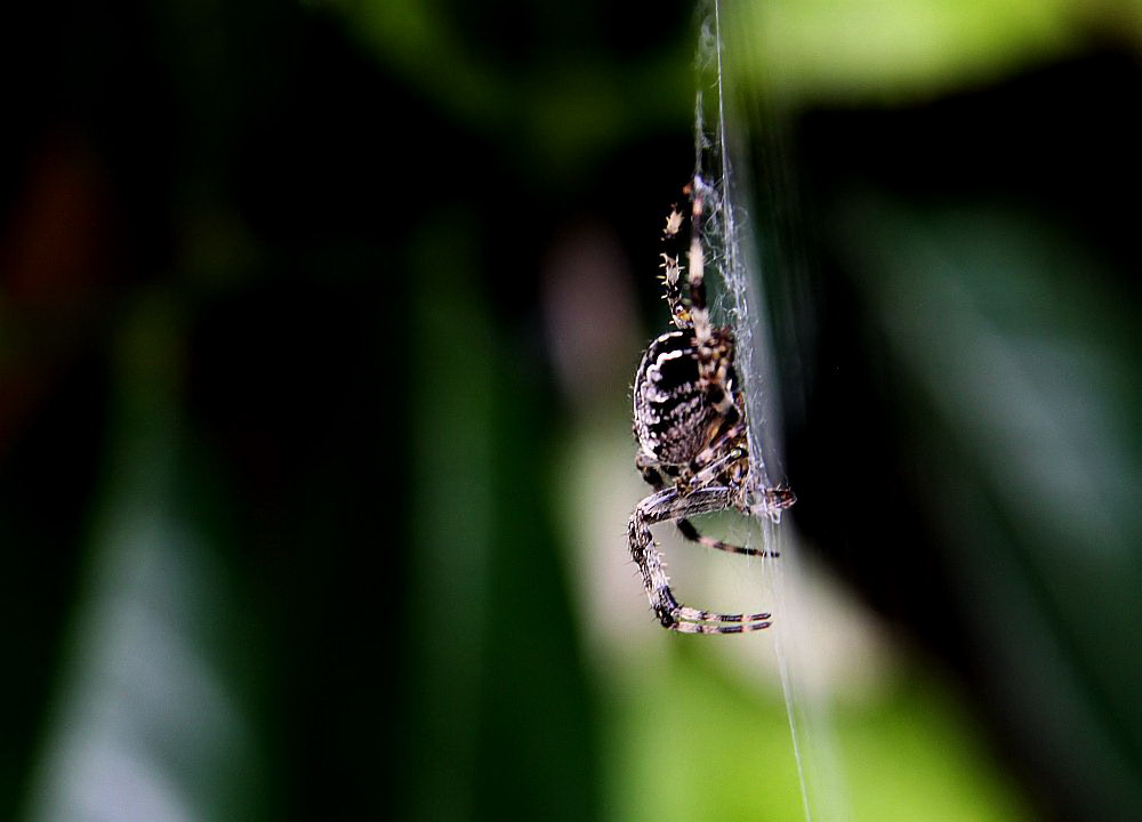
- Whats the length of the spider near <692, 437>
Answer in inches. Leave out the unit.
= 1.3
